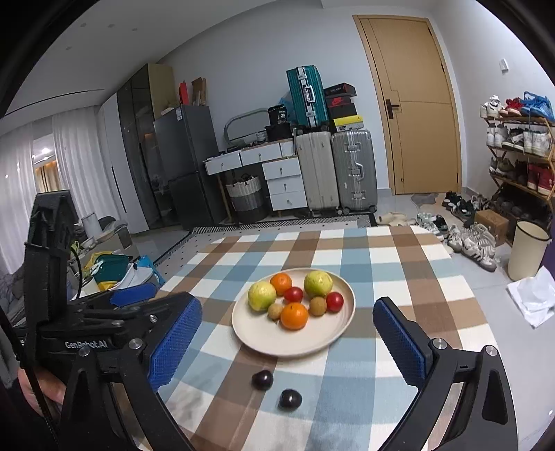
how far is pixel column 310, row 172 from pixel column 152, row 230 in real life
about 2.58 m

how far is pixel column 234, row 407 from pixel column 420, row 141 in real life
about 2.48 m

how far is pixel column 387, row 231 from pixel column 398, row 187 in real life
about 1.89 m

